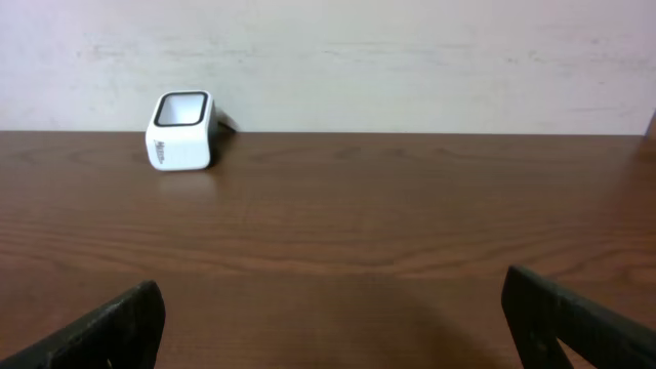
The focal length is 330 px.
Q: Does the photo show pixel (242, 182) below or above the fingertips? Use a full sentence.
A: Pixel (242, 182) appears above the fingertips in the photo.
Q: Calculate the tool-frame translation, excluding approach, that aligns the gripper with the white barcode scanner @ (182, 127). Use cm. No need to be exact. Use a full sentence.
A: To center the white barcode scanner @ (182, 127) on the tool axis, the gripper moves 20 cm to the left and 5 cm down.
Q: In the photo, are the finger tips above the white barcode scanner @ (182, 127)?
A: No.
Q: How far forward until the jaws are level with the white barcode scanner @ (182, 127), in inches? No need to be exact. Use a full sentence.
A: Along the tool axis, the white barcode scanner @ (182, 127) sits beyond the tool tip by 15 in.
